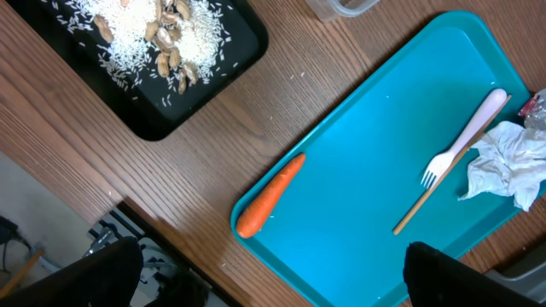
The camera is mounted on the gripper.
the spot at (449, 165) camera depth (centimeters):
37.7
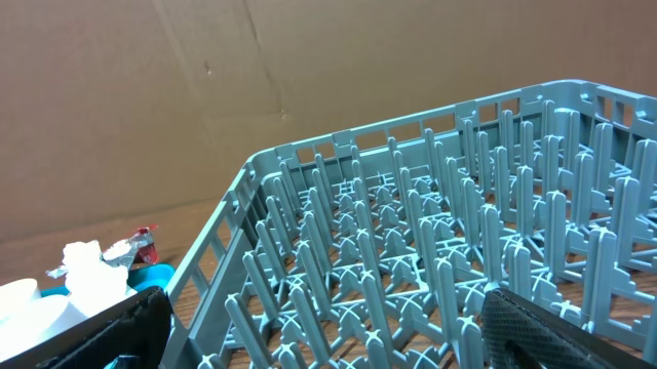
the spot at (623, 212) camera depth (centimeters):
26.5
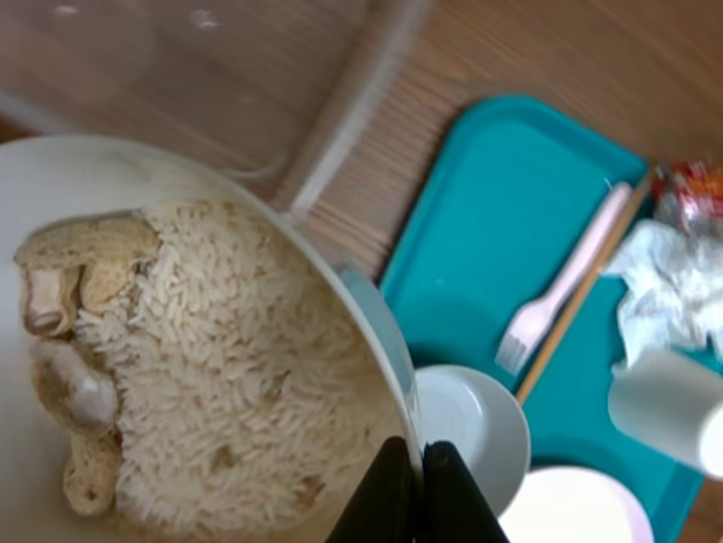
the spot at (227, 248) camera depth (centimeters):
12.2
